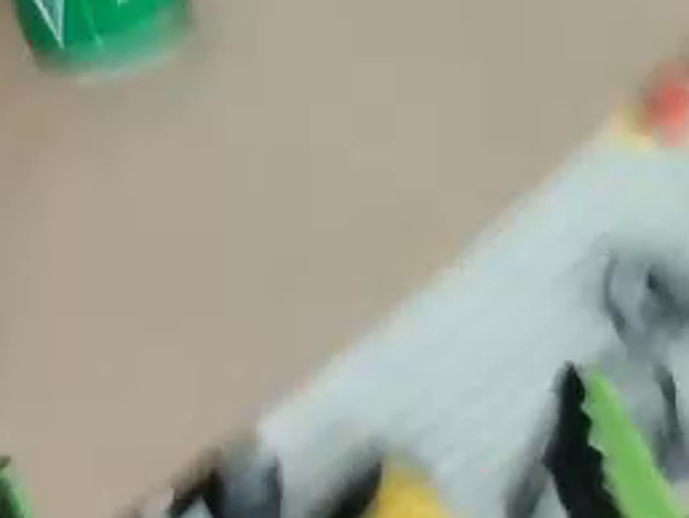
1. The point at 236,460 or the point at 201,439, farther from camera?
The point at 236,460, it's more distant.
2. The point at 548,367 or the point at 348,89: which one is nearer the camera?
Closer: the point at 348,89
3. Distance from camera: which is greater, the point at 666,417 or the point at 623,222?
The point at 666,417 is deeper.
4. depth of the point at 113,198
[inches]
Maybe 13.2 inches.
